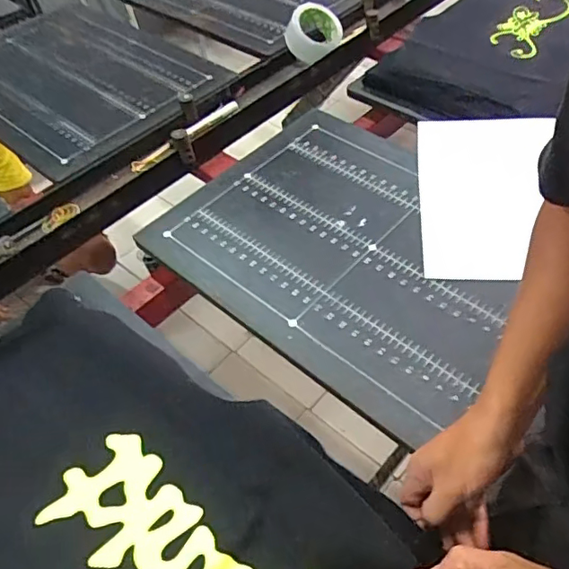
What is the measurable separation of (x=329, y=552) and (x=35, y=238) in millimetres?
631

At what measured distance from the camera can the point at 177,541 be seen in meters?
0.49

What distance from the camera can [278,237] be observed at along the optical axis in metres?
0.78

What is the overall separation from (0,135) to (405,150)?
747mm

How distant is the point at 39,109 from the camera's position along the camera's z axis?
1089mm

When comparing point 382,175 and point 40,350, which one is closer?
point 40,350

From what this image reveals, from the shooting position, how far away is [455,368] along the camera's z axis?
603 millimetres

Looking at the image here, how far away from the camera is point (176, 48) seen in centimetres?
121.9

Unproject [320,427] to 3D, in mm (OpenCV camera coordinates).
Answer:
(108, 406, 1537)

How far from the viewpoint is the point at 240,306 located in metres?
0.71

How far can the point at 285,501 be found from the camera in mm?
489

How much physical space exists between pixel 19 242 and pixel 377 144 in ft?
1.90

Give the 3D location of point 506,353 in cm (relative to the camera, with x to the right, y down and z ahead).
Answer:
(18.8, 5.8, 43.7)

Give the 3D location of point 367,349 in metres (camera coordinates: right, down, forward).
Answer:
(0.101, 0.077, 0.640)

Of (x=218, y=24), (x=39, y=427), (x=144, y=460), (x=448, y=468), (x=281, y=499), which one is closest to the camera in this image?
(x=448, y=468)

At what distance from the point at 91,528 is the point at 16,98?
3.156ft

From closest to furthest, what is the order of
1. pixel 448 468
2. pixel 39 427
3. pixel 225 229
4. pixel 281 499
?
pixel 448 468 < pixel 281 499 < pixel 39 427 < pixel 225 229

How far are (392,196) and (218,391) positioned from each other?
41.1cm

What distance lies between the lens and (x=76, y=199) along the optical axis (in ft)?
2.95

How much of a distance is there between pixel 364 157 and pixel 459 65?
0.886ft

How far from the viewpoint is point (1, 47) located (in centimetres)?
130.8

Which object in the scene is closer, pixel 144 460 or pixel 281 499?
pixel 281 499

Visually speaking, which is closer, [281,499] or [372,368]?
[281,499]
